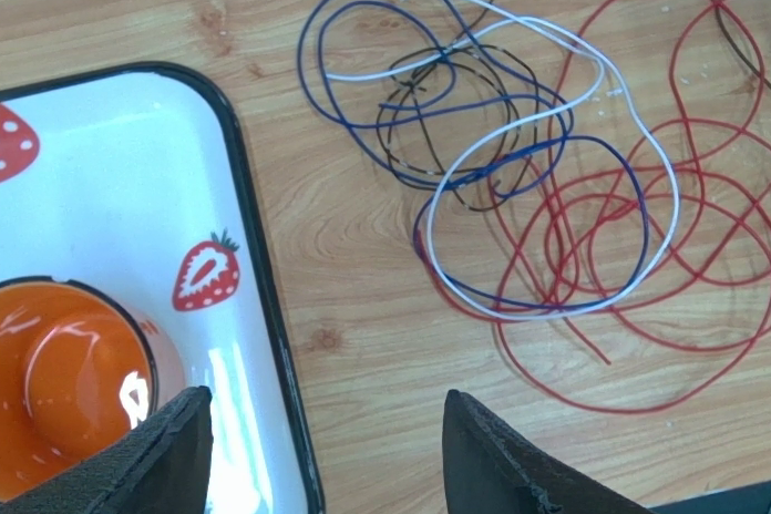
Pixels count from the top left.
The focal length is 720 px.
Is the orange cup at x=36, y=388 past the 7 inches mark from the gripper's fingertips when measured in a straight line?
[a] Yes
[b] No
Answer:
a
Would you say my fingertips are to the left of the white strawberry-patterned tray at x=111, y=122?
[a] Yes
[b] No
Answer:
b
Which way, up or down in the image, would the orange cup at x=36, y=388 have to slide to end up at the white strawberry-patterned tray at x=111, y=122?
[a] down
[b] up
Answer:
b
